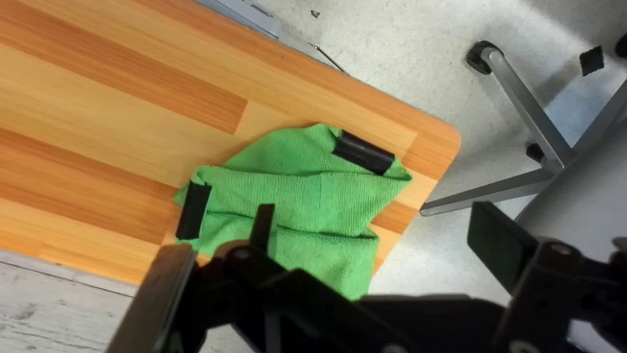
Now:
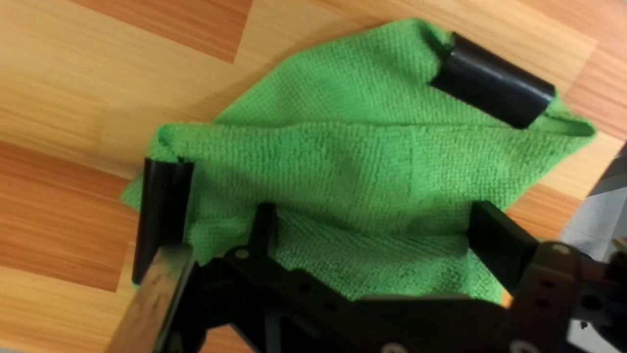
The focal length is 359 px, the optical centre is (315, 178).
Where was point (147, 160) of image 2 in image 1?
[190, 182]
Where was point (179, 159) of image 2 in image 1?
[205, 183]
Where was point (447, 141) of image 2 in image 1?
[342, 180]
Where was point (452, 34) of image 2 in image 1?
[342, 131]
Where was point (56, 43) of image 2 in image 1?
[148, 123]
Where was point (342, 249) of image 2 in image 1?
[287, 229]
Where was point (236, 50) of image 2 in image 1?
[235, 129]
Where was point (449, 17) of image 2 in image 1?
[343, 119]
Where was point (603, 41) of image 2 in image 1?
[420, 133]
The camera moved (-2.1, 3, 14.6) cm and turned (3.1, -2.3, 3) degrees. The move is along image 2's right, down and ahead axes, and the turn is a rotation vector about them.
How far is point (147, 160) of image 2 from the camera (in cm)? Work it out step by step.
Match in image 1: (190, 182)
Lens distortion: small
With the camera's turn undone = (190, 182) rotated by (-3.1, 2.3, -3) degrees = (207, 207)
Parallax in x = 207 - 147 = 60 px
Pixels from centre = 207 - 315 = -108 px
Depth = (focal length * move right - pixels from centre * move ahead) / parallax = (359 * (-2.1) - (-108) * 14.6) / 60 = (-753.9 - (-1576.8)) / 60 = 822.9 / 60 = 13.7 cm
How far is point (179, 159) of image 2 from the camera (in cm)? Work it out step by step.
Match in image 1: (205, 183)
Lens distortion: small
With the camera's turn undone = (205, 183) rotated by (-3.1, 2.3, -3) degrees = (221, 208)
Parallax in y = 208 - 159 = 49 px
Pixels from centre = 208 - 178 = 30 px
Depth = (focal length * move down - pixels from centre * move ahead) / parallax = (359 * 3 - 30 * 14.6) / 49 = (1077 - 438) / 49 = 639 / 49 = 13.0 cm
